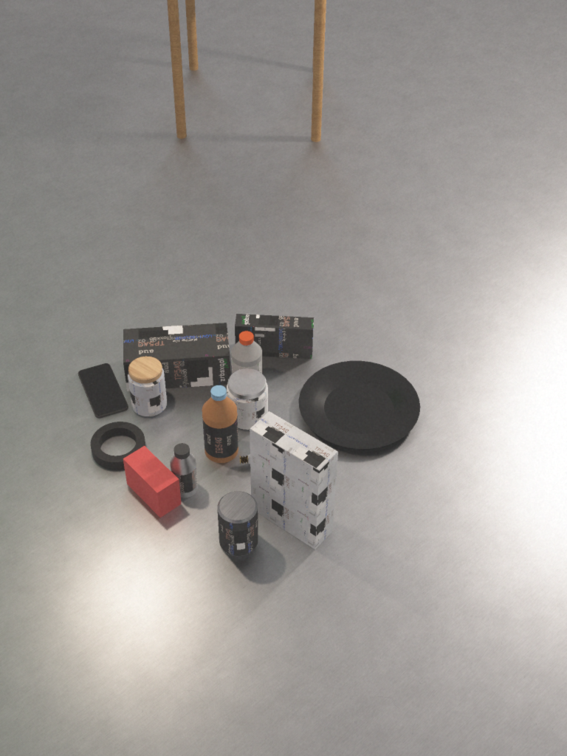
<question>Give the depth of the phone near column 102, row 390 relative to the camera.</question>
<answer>2.29 meters</answer>
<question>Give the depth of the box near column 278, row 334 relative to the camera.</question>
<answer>2.33 meters</answer>
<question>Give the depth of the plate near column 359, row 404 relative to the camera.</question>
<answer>2.27 meters</answer>
